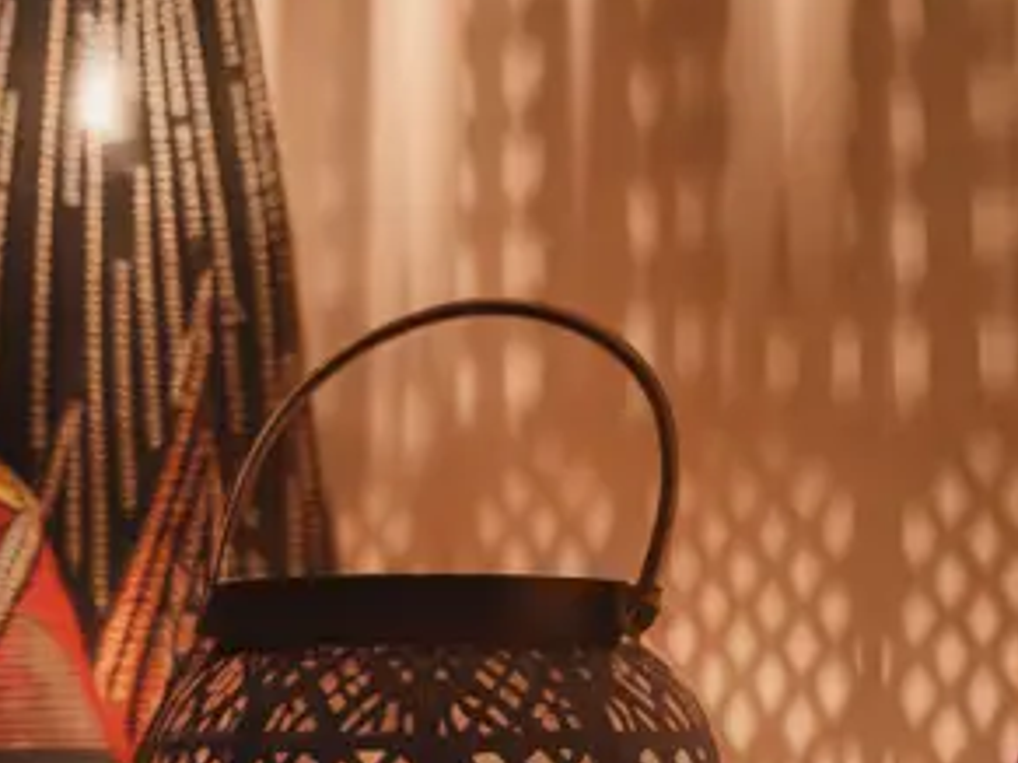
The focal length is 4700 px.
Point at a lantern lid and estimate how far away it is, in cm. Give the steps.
Location: (425, 614)
Edge pixels: (204, 614), (648, 610)
Span in the image = √((648 − 204)² + (614 − 610)²) = 444 px
Physical span ≈ 17.6 cm
Distance from the camera = focal length × physical span ÷ span in the image = 4700 × 17.6 ÷ 444 = 186.3 cm
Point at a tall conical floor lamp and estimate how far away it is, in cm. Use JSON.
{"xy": [110, 141], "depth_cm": 228.5}
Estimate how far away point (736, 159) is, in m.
2.19
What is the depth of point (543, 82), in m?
2.29
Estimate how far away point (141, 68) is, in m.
2.29
